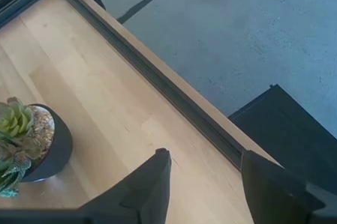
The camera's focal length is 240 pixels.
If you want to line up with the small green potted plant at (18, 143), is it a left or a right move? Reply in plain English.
The small green potted plant at (18, 143) is positioned to the gripper's left.
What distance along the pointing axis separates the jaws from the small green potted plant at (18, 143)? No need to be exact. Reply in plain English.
Measured along the approach axis, the fingertips are short of the small green potted plant at (18, 143) by 0.15 m.
